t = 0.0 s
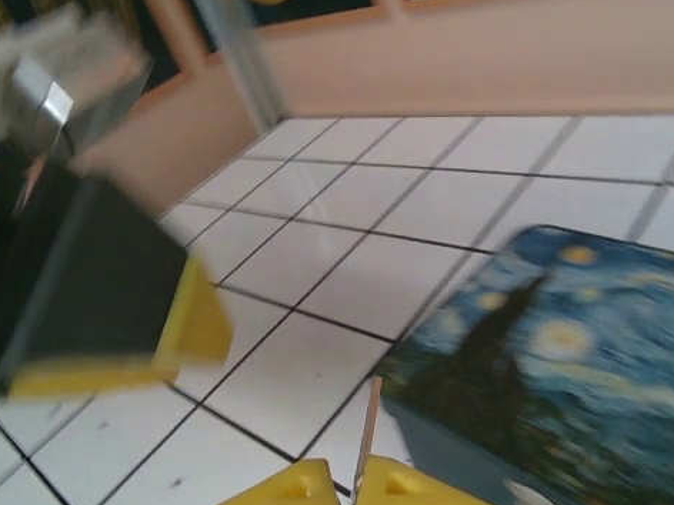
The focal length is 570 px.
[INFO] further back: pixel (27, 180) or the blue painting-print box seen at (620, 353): blue painting-print box seen at (620, 353)
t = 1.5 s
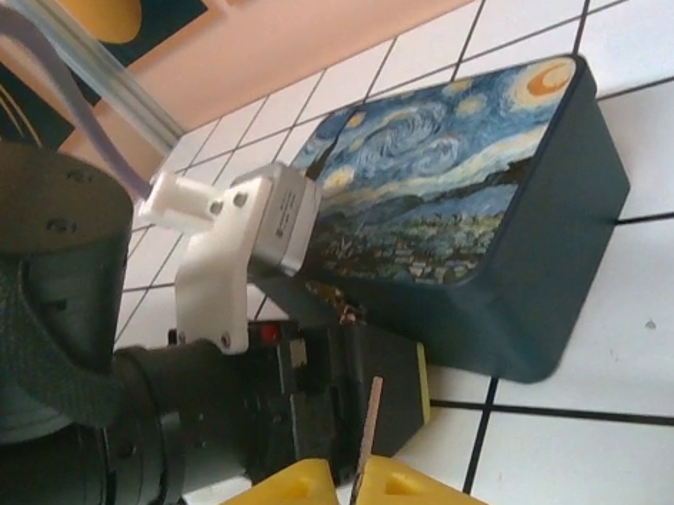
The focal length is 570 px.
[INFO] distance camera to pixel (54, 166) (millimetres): 148
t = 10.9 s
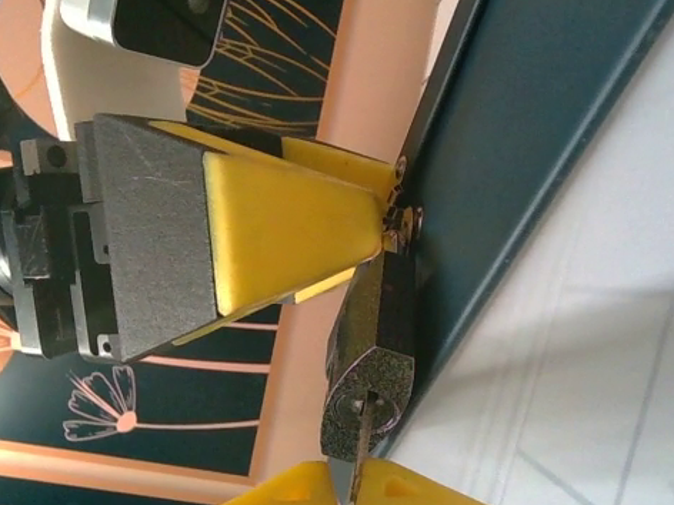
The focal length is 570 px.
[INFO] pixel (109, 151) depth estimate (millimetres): 131
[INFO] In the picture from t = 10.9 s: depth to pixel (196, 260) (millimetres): 123
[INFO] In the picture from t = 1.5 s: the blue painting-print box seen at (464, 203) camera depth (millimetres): 224
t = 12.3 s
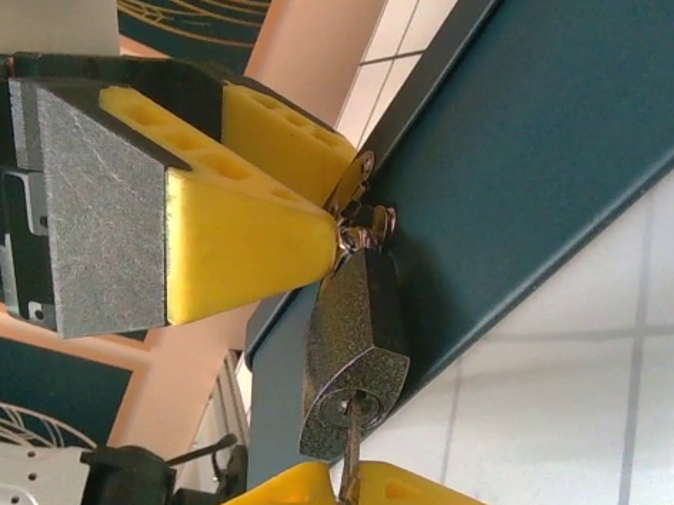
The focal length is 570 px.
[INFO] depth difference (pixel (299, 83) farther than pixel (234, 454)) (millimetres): 136
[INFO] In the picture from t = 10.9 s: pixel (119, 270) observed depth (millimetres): 135
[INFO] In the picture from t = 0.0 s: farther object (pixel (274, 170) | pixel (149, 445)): pixel (274, 170)
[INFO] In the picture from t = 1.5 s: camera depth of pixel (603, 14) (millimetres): 387
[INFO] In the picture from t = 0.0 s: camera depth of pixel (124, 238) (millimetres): 155
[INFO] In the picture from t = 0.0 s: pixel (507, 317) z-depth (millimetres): 243
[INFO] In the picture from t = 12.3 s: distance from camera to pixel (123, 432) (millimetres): 758
